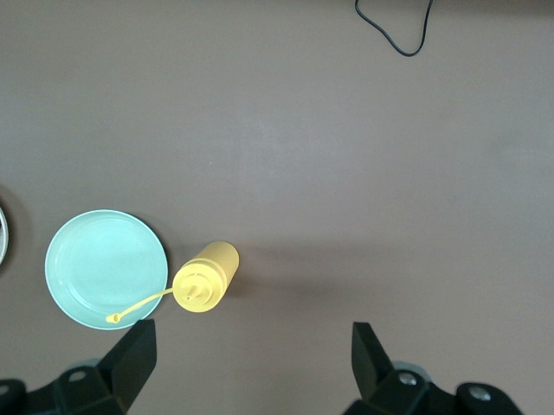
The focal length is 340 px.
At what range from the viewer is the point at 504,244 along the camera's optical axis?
57.4 cm

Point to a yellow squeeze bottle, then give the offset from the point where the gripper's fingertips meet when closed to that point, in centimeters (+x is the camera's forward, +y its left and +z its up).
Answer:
(205,277), offset (23.4, 7.7, -2.1)

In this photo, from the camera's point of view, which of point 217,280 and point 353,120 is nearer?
point 217,280

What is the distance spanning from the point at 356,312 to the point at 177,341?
31.2 cm

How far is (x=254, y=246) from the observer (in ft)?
1.857

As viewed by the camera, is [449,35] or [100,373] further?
[449,35]

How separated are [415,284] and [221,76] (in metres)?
0.479

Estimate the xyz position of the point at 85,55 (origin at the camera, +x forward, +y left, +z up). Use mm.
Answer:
(543, 317, 251)

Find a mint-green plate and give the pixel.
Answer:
(106, 267)

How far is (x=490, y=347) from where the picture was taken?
1.918 feet

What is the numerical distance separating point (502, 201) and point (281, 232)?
0.382 m

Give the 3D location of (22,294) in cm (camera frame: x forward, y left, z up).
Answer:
(56.5, 43.8, -14.6)

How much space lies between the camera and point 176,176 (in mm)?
557

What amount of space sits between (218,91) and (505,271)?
580mm

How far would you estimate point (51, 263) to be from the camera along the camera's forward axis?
54.0 cm

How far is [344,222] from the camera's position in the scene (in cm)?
56.6

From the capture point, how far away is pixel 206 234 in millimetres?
564

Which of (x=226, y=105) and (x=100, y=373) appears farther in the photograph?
(x=226, y=105)

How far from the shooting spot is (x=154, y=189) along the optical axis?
558 mm
